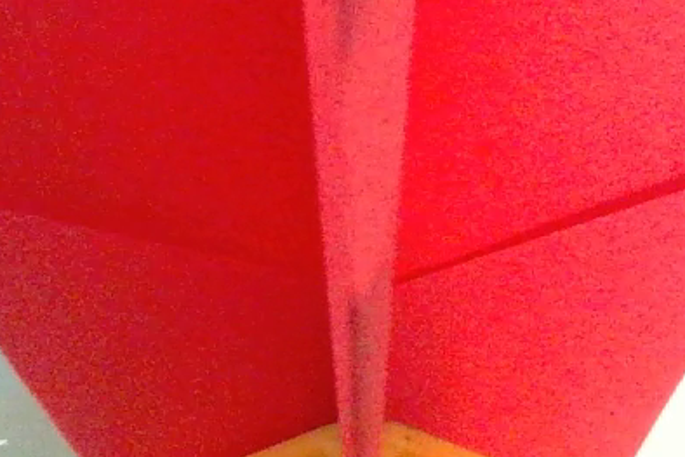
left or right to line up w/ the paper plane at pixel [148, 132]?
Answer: left
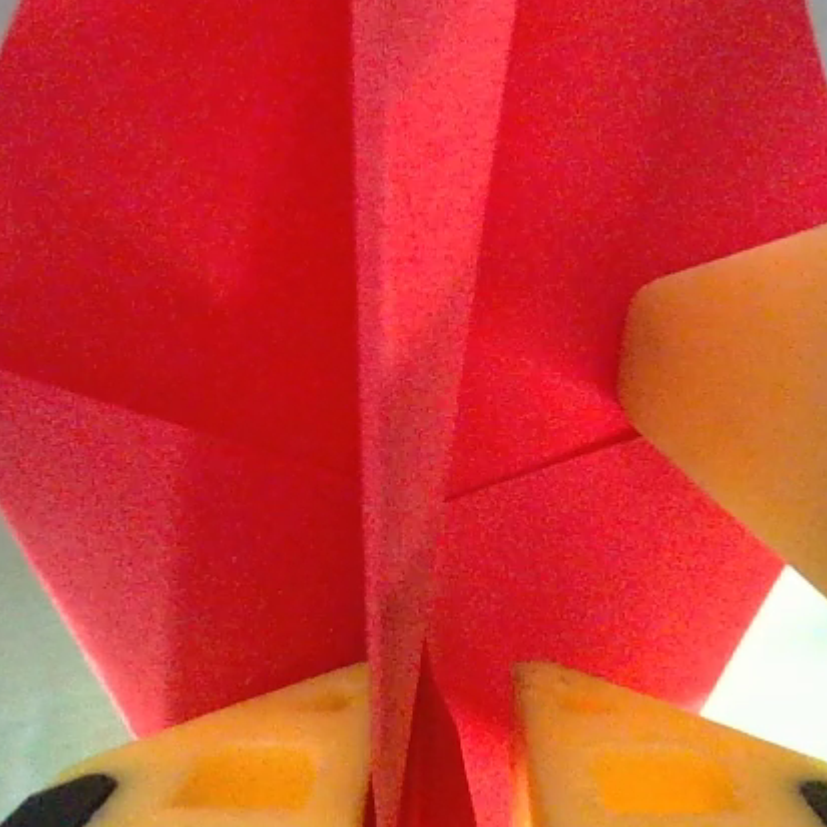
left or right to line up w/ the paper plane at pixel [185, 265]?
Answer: left
